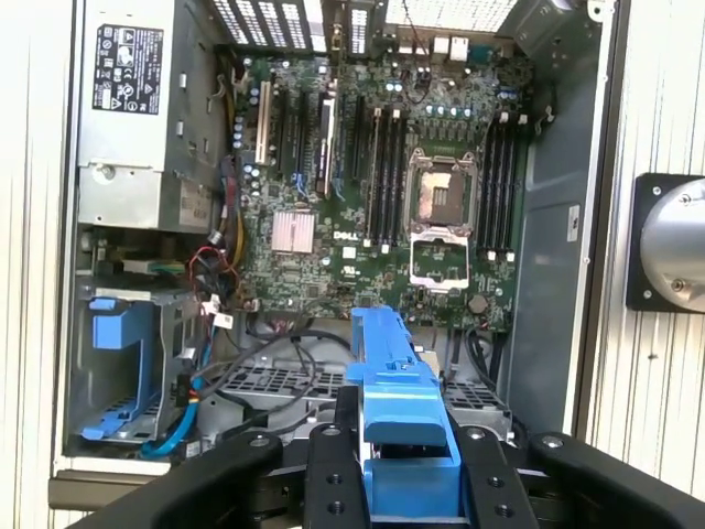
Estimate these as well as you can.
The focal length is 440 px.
Estimate how far from the lens the blue bracket near (398,407) is.
[1] 6.5 cm
[2] 2.5 cm
[3] 10.6 cm
[4] 4.0 cm
3
Estimate how far from the lens the point at (335,176) is.
[1] 88.6 cm
[2] 48.0 cm
2
Estimate how far from the lens the point at (364,510) is.
[1] 25.6 cm
[2] 7.8 cm
[3] 4.3 cm
[4] 14.1 cm
2
Estimate how far from the lens the point at (209,129) is.
[1] 42.5 cm
[2] 21.4 cm
1
Estimate how far from the lens the point at (122,420) is.
[1] 38.1 cm
[2] 61.3 cm
[3] 14.7 cm
[4] 23.6 cm
1
